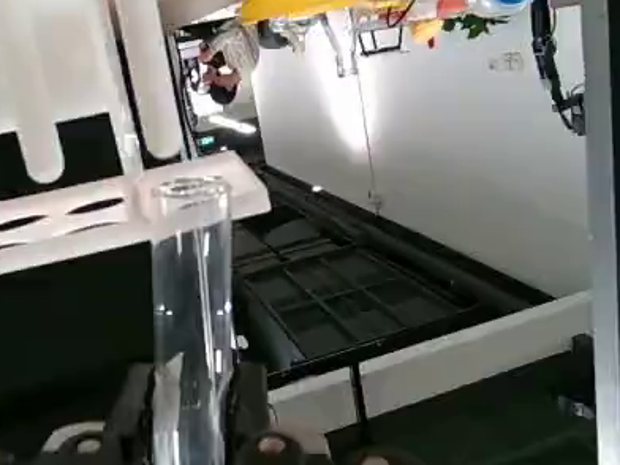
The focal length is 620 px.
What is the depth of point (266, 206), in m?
0.168
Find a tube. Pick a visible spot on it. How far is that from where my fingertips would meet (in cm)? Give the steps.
Where the fingertips would meet: pixel (199, 396), depth ≈ 15.6 cm
Tube: pixel (192, 244), depth ≈ 13.8 cm
Forward = object depth − fingertip depth = 13.8 − 15.6 = -1.8 cm
Right of the fingertips ≈ -0.1 cm
Down from the fingertips ≈ -4.0 cm
Total distance = √(forward² + right² + down²) = √((-1.8)² + (-0.1)² + (-4.0)²) = 4.4 cm
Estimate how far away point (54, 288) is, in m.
1.392
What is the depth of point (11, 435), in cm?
141.3
